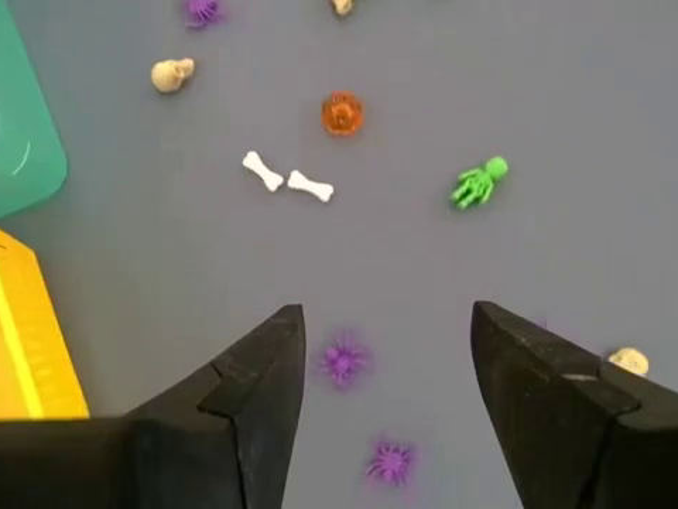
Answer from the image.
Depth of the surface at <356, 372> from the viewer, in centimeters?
approximately 24.4 cm
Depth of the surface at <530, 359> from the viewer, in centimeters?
approximately 7.8 cm
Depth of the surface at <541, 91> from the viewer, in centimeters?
approximately 26.6 cm
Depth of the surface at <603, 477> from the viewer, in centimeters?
approximately 6.1 cm
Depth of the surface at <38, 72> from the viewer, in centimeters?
approximately 26.2 cm
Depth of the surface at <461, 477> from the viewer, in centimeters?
approximately 23.8 cm
